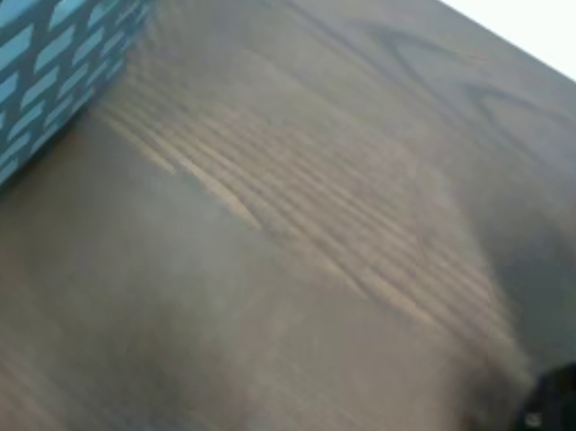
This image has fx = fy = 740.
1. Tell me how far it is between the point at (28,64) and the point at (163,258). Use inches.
6.7 in
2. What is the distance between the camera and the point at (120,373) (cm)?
35.2 cm
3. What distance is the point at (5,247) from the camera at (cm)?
36.0 cm
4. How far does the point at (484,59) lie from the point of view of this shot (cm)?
64.5 cm
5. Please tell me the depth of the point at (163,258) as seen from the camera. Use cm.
40.1 cm
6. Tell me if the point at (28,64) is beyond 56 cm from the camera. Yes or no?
no
